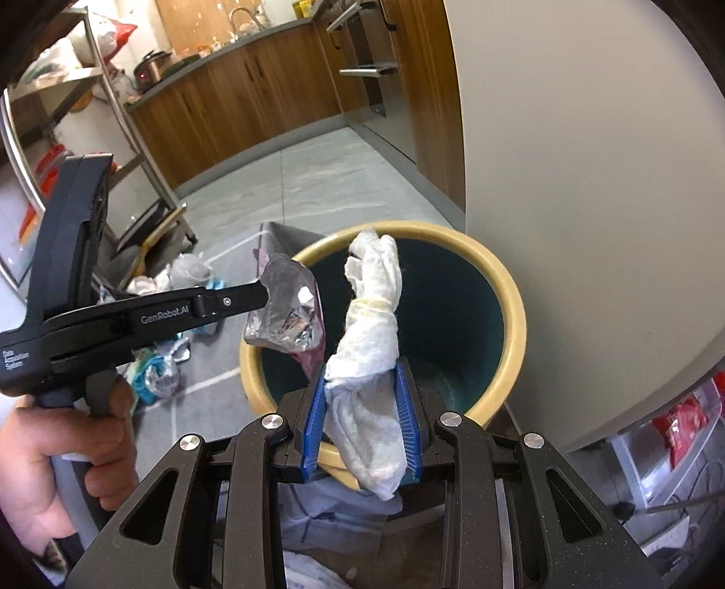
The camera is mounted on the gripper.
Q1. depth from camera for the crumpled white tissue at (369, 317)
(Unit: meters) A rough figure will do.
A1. Roughly 0.12 m.

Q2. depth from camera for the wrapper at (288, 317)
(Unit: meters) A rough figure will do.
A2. Roughly 0.18 m.

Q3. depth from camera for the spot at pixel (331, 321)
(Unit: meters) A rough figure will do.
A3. Roughly 0.37 m.

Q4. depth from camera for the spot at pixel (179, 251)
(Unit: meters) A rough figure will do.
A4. Roughly 0.85 m.

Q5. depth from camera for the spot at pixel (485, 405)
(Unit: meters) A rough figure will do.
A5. Roughly 0.17 m.

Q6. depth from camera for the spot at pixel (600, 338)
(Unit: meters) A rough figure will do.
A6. Roughly 0.16 m.

